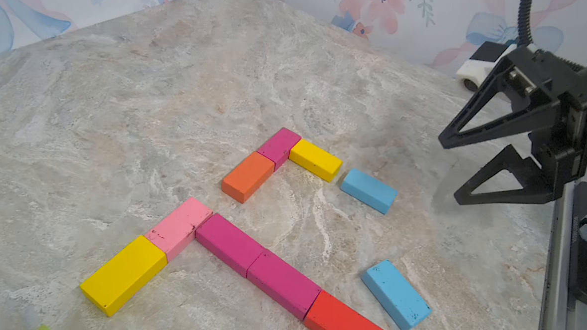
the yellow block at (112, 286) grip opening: 1.3 inches
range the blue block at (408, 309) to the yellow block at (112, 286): 9.5 inches
